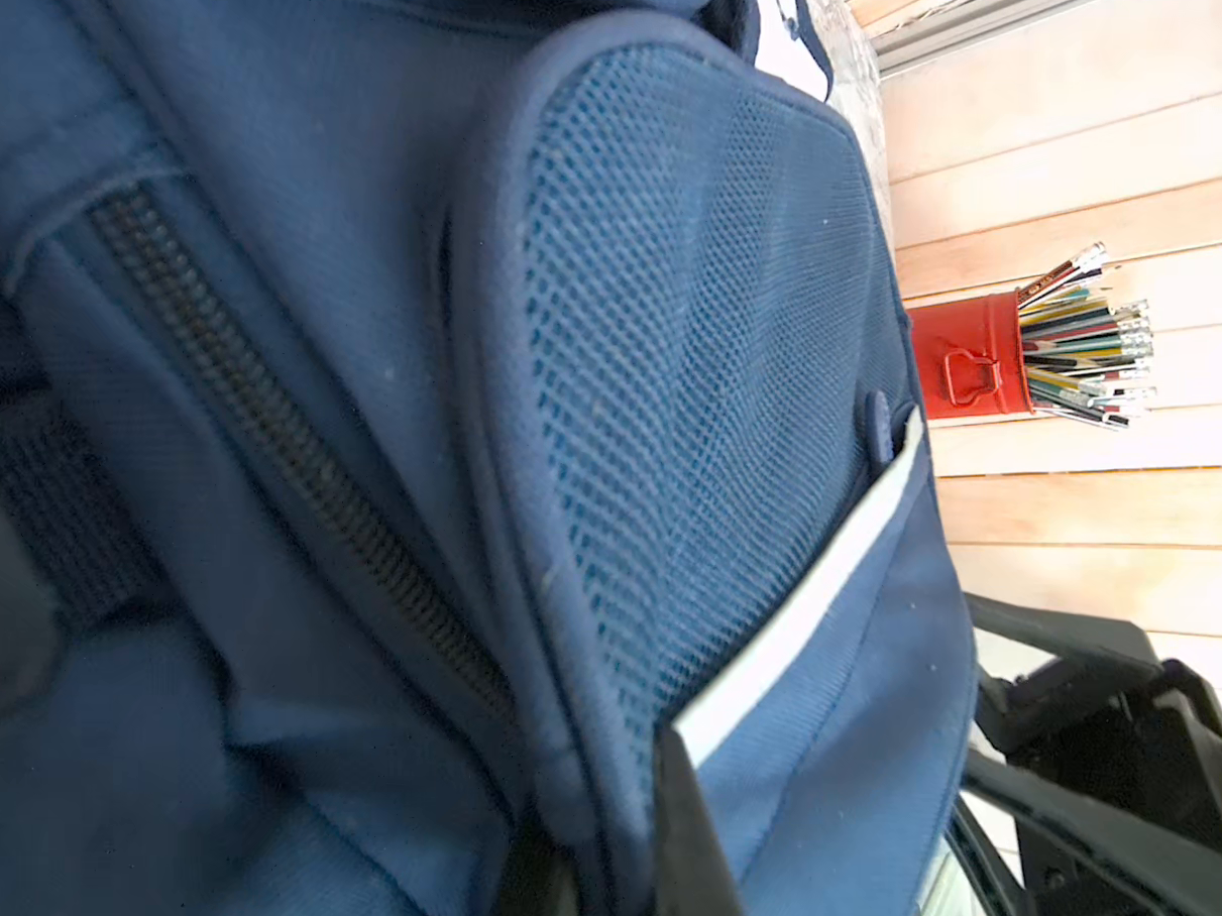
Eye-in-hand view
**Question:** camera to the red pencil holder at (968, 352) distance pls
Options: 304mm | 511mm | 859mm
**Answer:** 511mm

